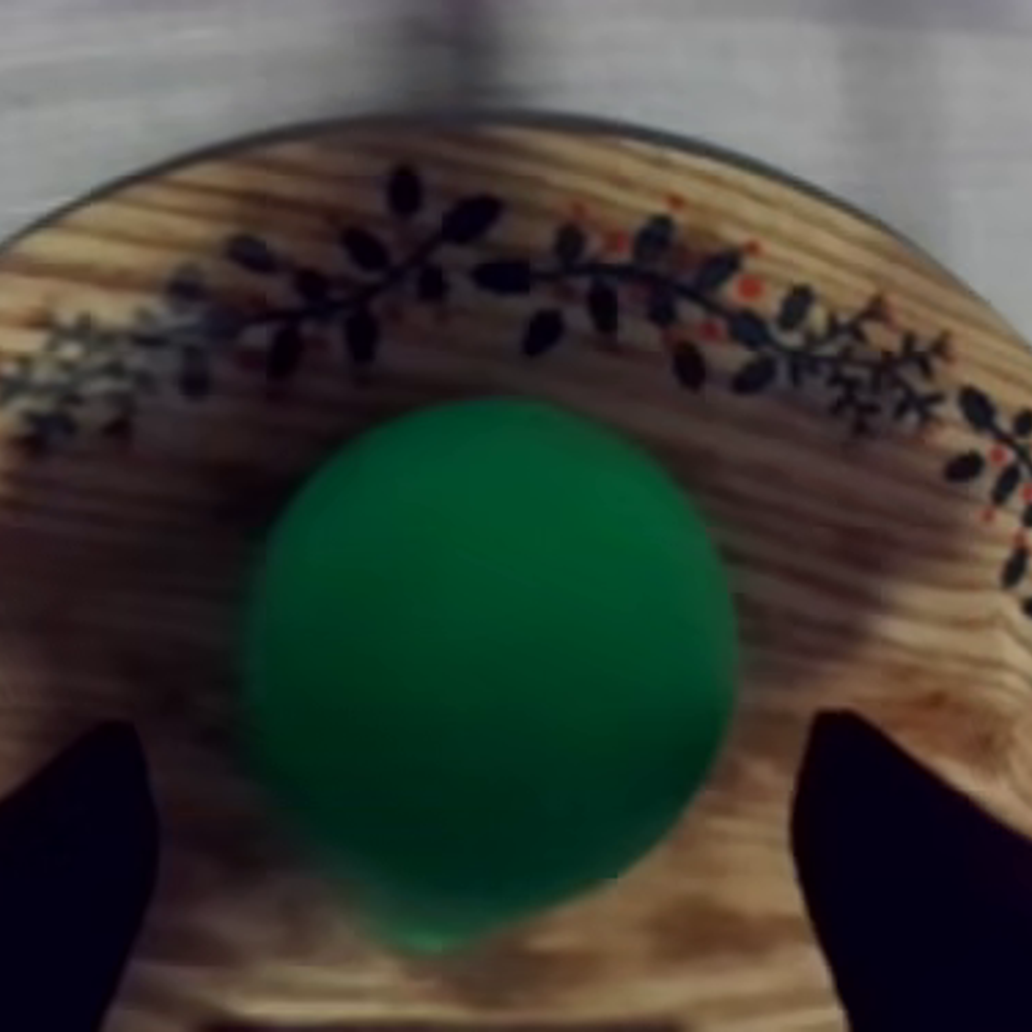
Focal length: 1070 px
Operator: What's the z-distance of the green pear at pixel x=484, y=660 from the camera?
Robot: 11.2 cm.
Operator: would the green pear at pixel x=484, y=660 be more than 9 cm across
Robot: No.
